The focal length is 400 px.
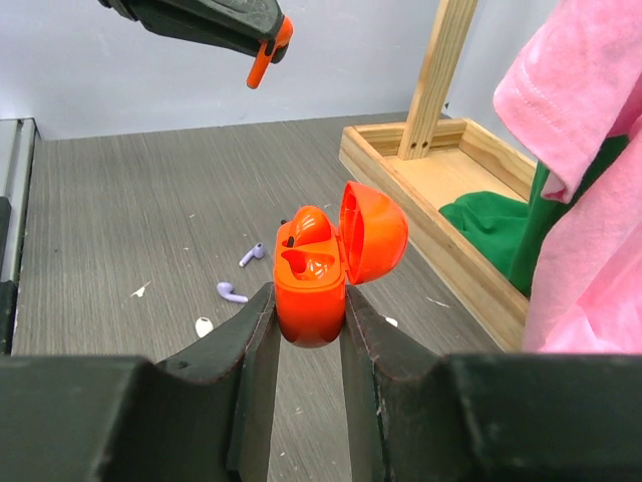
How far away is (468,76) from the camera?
0.763 meters

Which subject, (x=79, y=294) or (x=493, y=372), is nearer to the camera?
(x=493, y=372)

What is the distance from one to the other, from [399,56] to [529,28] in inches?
8.65

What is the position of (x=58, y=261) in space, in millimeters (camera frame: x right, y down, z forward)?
(-252, 16, 382)

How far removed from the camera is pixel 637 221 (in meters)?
0.204

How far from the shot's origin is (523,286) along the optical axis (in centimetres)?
35.0

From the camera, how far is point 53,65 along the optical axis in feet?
1.785

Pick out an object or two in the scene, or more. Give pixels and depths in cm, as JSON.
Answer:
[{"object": "red charging case", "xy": [306, 286], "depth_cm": 10.5}]

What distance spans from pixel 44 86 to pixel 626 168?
2.229 ft

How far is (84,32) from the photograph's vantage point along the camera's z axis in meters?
0.532

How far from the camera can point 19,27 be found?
0.504m

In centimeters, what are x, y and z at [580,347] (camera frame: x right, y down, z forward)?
(19.0, 7.3, 27.9)

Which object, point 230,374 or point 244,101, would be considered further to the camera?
point 244,101

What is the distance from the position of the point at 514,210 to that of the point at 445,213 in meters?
0.132

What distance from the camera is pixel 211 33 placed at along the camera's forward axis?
17.9 centimetres

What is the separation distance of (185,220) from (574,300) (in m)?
0.378

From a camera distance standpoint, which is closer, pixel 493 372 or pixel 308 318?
pixel 493 372

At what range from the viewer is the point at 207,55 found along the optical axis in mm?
612
